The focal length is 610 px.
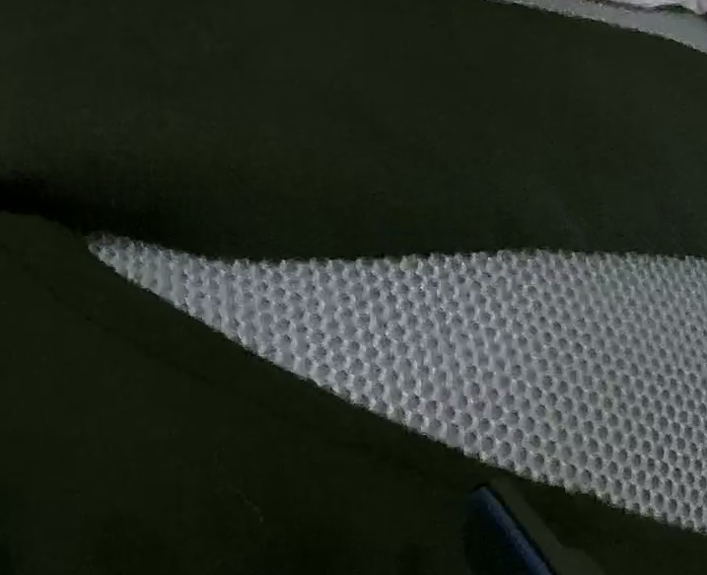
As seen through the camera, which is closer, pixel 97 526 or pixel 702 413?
pixel 97 526

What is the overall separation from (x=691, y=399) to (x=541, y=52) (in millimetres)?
184

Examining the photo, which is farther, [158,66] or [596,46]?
[596,46]

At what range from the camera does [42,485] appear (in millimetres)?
154

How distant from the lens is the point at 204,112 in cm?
23.3

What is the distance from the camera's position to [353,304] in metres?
0.204

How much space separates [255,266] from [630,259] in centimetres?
14.9

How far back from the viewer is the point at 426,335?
0.199 metres

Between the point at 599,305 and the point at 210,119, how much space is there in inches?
6.53

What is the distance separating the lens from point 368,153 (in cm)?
23.6

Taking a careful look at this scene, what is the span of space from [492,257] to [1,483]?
18.2 cm

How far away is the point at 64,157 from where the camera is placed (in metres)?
0.202

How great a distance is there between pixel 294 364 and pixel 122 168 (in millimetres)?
95

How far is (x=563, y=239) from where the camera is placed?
0.748 feet

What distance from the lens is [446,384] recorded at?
191 mm

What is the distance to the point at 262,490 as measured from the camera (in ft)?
0.537

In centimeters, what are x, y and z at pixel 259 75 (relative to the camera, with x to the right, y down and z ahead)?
(-3.8, -9.2, 25.0)

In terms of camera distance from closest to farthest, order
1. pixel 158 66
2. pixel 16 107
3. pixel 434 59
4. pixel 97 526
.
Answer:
pixel 97 526, pixel 16 107, pixel 158 66, pixel 434 59

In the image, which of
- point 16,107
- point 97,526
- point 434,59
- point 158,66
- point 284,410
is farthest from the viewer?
point 434,59

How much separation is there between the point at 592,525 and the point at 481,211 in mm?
120

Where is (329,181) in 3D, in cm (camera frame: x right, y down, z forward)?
(-0.8, -3.9, 22.5)

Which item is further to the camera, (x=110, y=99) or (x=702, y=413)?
(x=110, y=99)

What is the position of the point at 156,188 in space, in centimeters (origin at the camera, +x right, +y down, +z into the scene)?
(-6.9, -3.6, 20.7)
